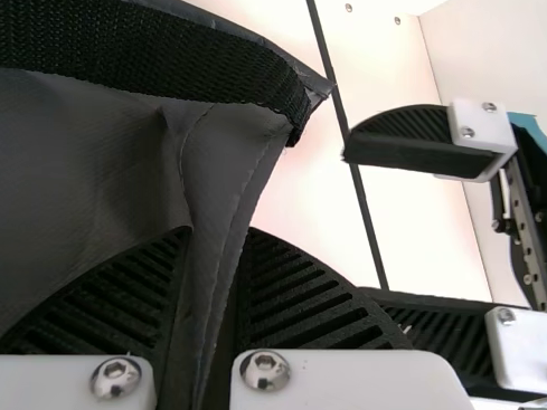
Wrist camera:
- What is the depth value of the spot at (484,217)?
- 0.755 metres
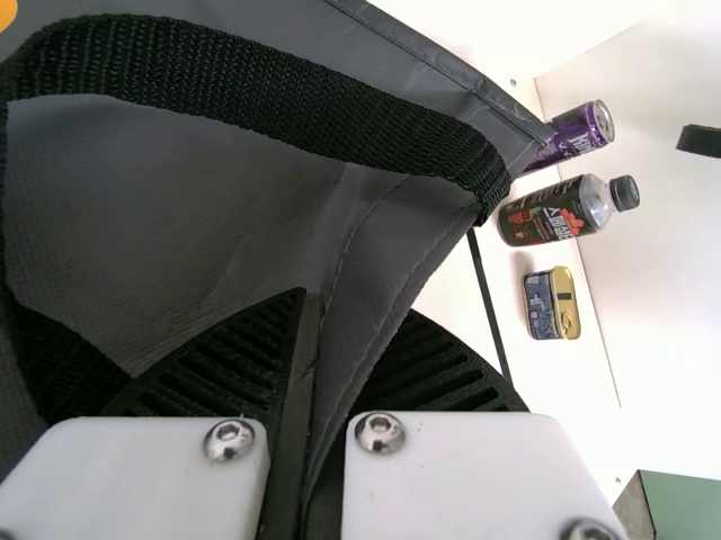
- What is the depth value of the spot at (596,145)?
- 0.517 metres
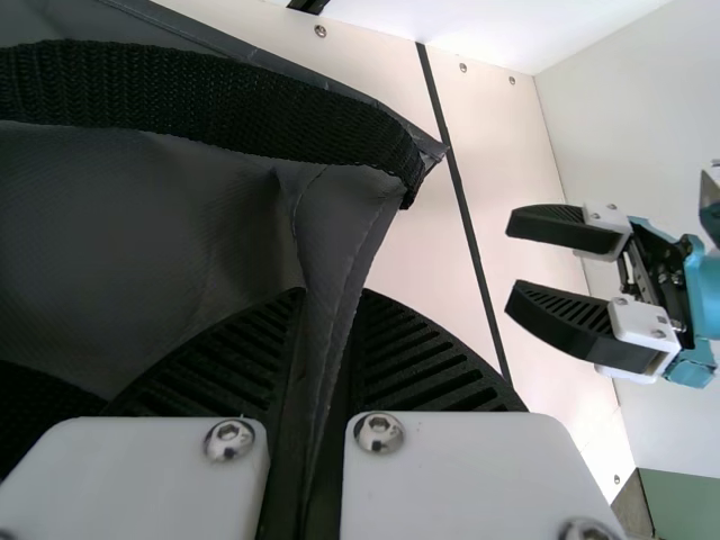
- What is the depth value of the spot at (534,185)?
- 0.690 metres
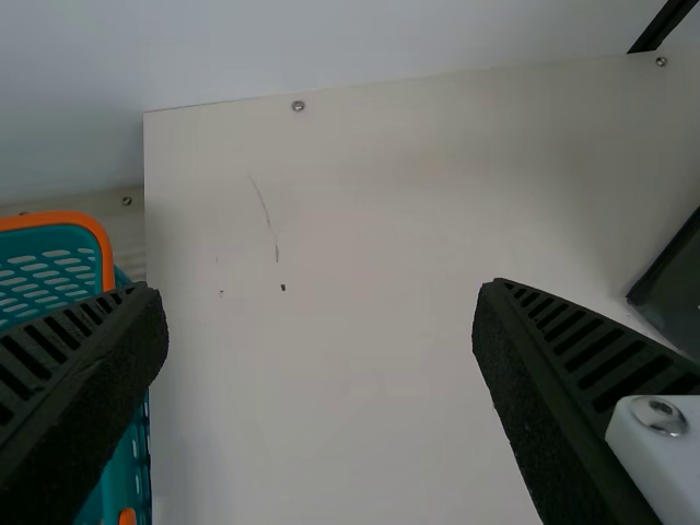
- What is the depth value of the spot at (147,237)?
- 0.423 metres
